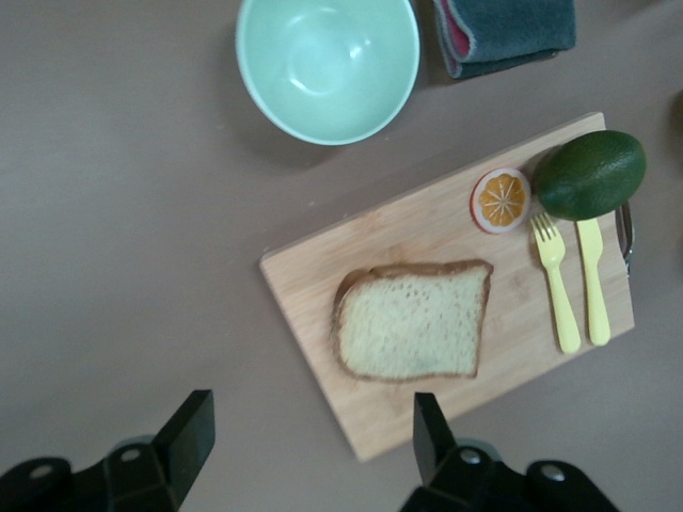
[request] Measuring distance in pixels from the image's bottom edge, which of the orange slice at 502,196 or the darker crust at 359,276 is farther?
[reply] The orange slice.
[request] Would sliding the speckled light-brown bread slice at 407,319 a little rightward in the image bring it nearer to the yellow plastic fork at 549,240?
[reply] Yes.
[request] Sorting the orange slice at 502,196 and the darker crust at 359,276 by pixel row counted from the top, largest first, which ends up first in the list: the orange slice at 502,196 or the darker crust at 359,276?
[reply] The darker crust.
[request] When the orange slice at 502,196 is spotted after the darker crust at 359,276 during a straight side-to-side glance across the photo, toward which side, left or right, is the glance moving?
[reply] Right.
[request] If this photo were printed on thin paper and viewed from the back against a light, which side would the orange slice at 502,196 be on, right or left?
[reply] Left.
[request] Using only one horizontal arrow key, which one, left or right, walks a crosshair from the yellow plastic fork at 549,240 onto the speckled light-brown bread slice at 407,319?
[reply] Left.
